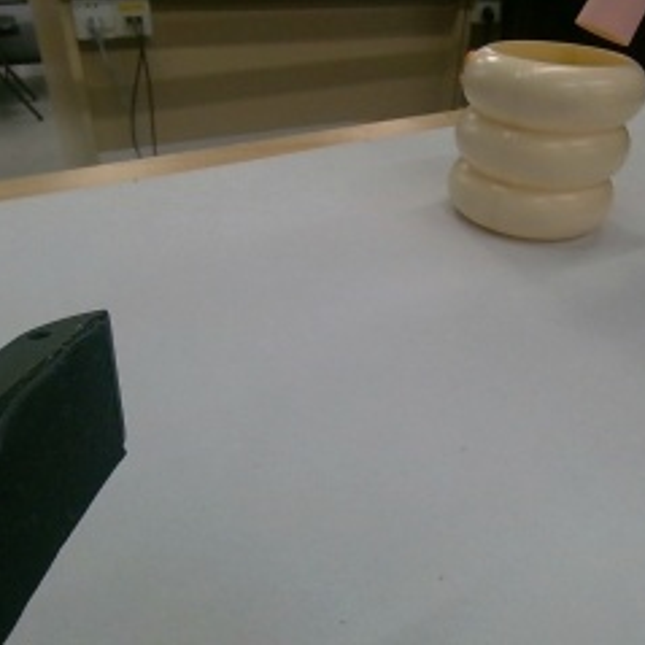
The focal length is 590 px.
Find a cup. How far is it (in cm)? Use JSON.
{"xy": [554, 93], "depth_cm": 30.5}
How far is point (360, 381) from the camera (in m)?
0.25
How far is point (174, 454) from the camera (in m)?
0.21
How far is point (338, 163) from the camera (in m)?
0.46
